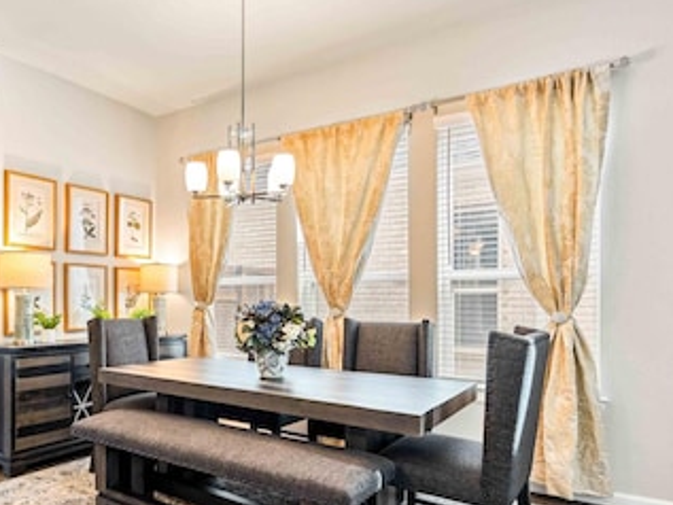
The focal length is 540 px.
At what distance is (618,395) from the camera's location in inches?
135

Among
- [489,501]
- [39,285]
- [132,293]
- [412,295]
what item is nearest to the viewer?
[489,501]

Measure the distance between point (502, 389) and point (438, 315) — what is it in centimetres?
172

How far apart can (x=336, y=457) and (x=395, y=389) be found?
53 cm

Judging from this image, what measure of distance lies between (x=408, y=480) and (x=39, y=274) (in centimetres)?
273

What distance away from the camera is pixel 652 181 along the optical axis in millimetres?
3488

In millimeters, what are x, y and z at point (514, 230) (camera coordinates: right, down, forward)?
(993, -106, 3616)

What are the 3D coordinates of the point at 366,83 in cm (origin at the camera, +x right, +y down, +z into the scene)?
(14, -121, 426)

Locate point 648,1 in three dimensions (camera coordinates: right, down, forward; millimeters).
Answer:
(1599, -1335, 3595)

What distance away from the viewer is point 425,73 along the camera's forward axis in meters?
4.07

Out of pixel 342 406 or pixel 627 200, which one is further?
pixel 627 200

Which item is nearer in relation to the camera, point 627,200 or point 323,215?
point 627,200

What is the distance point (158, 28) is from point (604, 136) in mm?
2766

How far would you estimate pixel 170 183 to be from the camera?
5101 mm

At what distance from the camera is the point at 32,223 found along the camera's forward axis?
384cm

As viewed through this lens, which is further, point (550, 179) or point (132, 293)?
point (132, 293)

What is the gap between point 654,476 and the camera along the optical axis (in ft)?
10.9

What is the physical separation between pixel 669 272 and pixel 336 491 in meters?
2.37

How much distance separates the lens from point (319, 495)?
1.96 m

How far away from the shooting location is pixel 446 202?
3.95 meters

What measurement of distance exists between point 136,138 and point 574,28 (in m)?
3.48

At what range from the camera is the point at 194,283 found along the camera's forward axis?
15.6 ft

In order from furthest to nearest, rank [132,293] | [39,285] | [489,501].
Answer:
[132,293], [39,285], [489,501]
